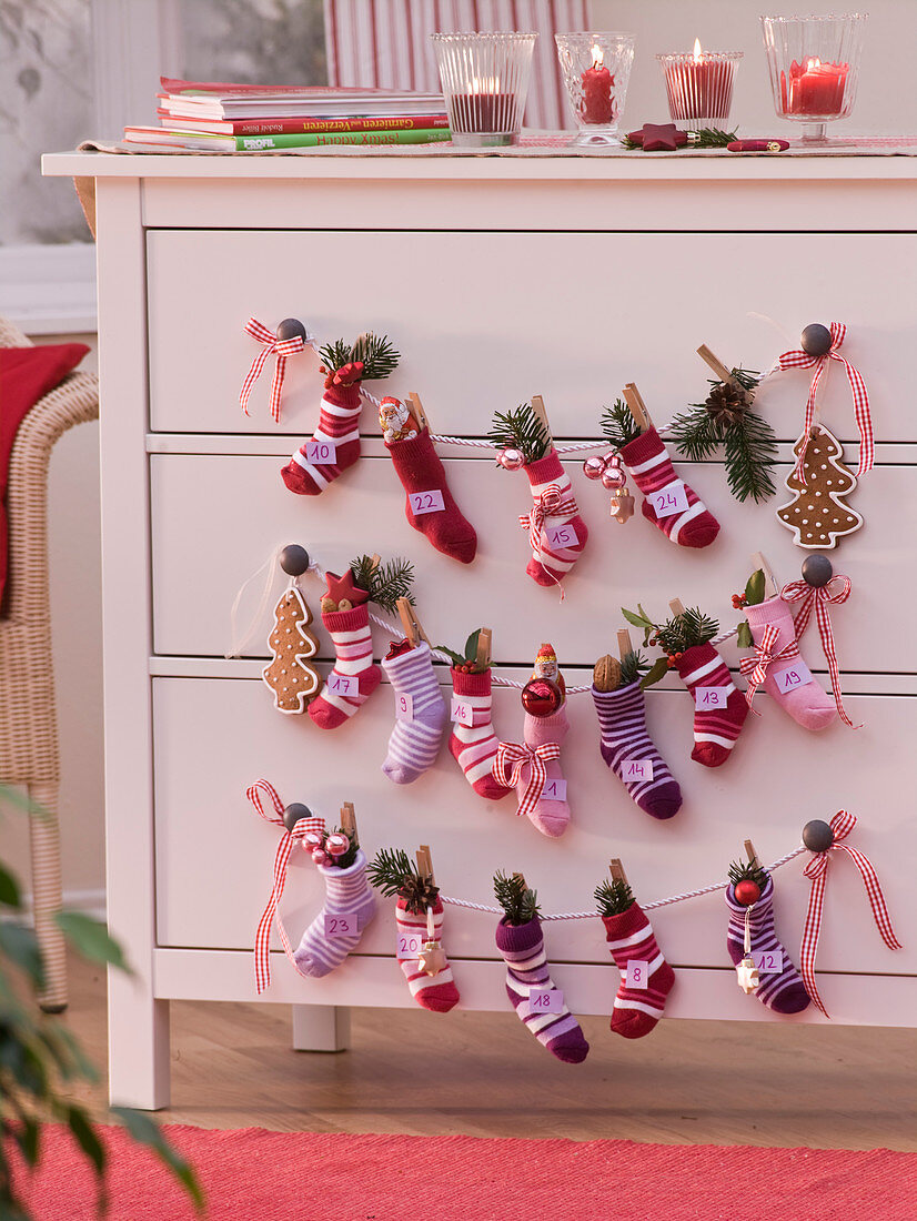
Lengthwise, the gingerbread tree cookie seen at (292, 654) comes in at around 0.13 m.
For the red knitted sock seen at (431, 497), the width is 0.05 m.
Physically, the red knitted sock seen at (431, 497) is about 0.14 m in length.
For the striped knitted sock seen at (635, 752), the width is 0.05 m.
Taking its longest dimension, the striped knitted sock seen at (635, 752) measures about 0.15 m.
The true length of the white and red striped sock seen at (563, 523), not its pixel size, is 0.13 m.
